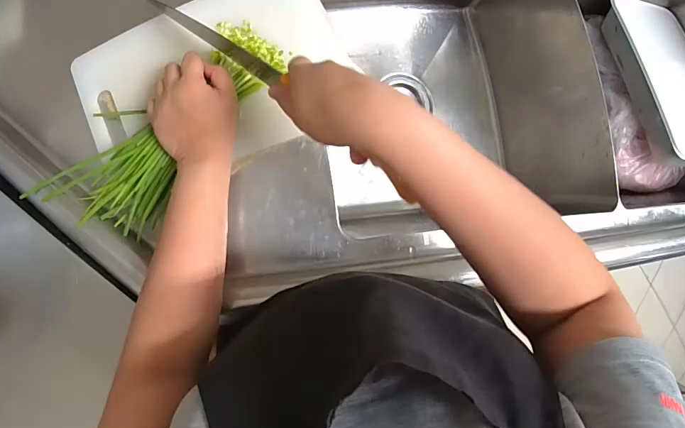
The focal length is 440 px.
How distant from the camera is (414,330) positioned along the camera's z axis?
0.23m

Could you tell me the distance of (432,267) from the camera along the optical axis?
468 mm

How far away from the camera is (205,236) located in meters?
0.37

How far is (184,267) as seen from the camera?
1.150 feet

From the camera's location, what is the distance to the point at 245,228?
526mm

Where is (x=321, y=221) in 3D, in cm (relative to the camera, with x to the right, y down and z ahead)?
(-2.3, 0.8, 48.0)

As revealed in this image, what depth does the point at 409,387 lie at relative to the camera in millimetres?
235

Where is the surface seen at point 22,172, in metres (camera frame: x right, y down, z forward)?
(-0.343, -0.058, 0.383)

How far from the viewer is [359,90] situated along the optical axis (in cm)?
29.0

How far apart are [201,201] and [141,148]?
11.0 cm

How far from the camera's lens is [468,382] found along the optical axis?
0.669 feet

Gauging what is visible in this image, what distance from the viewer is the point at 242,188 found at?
505 millimetres

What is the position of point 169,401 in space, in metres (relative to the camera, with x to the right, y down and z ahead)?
(-0.119, 0.135, 0.273)
